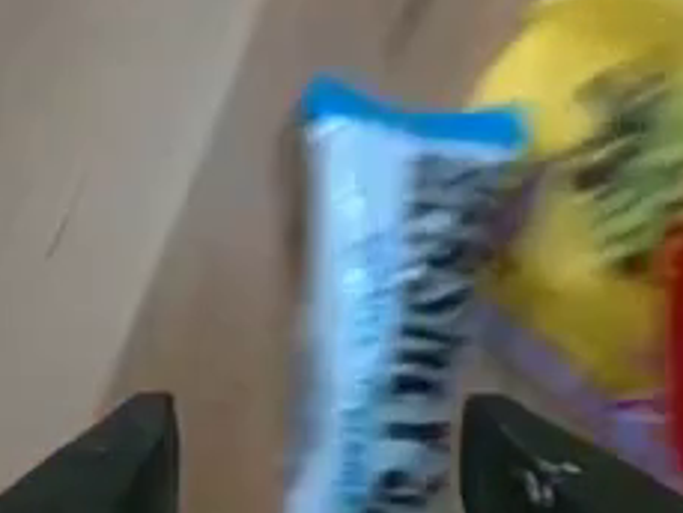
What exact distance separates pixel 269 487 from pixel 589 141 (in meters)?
0.074

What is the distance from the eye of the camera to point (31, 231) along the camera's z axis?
5.69 inches

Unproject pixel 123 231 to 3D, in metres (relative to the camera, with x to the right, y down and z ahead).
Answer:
(-0.034, -0.004, 0.148)

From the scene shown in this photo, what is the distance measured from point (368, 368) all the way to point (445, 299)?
0.015 m

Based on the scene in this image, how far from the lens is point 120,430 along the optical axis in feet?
0.296

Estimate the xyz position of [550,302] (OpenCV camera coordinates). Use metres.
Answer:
(0.032, 0.007, 0.155)

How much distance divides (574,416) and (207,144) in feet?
0.241

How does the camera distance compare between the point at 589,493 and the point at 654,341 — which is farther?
the point at 654,341

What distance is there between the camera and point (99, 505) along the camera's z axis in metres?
0.074

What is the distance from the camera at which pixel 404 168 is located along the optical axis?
0.141 meters

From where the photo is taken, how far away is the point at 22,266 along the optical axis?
0.143 meters

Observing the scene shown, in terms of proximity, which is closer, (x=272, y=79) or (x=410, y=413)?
(x=410, y=413)

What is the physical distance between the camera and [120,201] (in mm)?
149

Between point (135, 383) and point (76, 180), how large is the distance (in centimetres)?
3.3

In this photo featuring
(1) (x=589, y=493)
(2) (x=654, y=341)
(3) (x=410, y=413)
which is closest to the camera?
(1) (x=589, y=493)

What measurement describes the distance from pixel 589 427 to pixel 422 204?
5.0 centimetres

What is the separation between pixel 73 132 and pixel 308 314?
47 mm

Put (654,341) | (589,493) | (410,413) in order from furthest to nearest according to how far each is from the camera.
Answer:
(654,341)
(410,413)
(589,493)

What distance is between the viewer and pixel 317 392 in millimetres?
137

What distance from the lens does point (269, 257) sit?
0.153 m

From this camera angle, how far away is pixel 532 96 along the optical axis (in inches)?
6.20

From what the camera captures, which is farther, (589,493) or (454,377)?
(454,377)

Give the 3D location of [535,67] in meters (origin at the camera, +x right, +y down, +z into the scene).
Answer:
(0.031, -0.030, 0.159)
